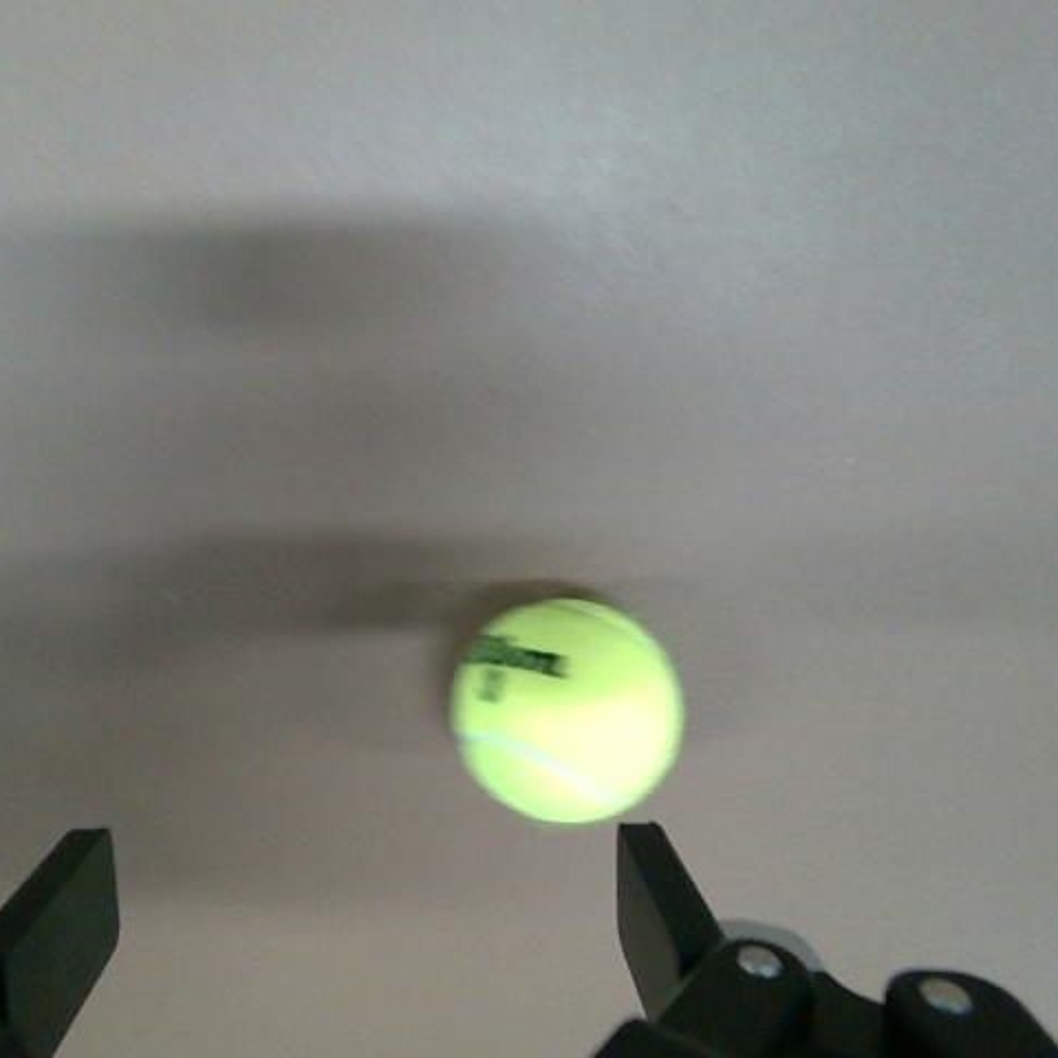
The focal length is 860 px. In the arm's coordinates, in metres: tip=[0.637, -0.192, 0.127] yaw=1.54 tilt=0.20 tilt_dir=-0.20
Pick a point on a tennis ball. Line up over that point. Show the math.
Tennis ball: pixel (569, 708)
Spot straight below the gripper: (400, 585)
Error right in the image ≈ 0.051 m
Error up in the image ≈ -0.016 m
Image right, in the arm's axes = (cos(yaw), sin(yaw)) = (cos(1.54), sin(1.54)) = (0.031, 1.000)
Image up, in the arm's axes = (-sin(yaw), cos(yaw)) = (-1.000, 0.031)
Move = error right * image right + error up * image up = 0.051 * (0.031, 1.000) + (-0.016) * (-1.000, 0.031) = (0.018, 0.051) m
New position = tip + move = (0.637, -0.192) + (0.018, 0.051) = (0.655, -0.141) m
Length of the move = sqrt(0.018^2 + 0.051^2) = 0.054 m
Already lined up (within 0.02 m)? 0.054 >= 0.02, so no
